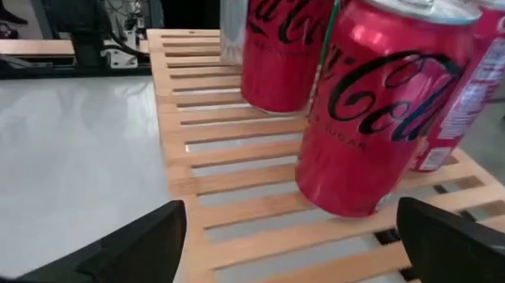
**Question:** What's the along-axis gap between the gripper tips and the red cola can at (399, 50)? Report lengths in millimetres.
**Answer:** About 42 millimetres

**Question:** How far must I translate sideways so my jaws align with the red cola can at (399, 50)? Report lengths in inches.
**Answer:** 1.8 inches right

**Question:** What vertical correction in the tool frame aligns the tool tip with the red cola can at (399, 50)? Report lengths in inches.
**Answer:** 2.2 inches up

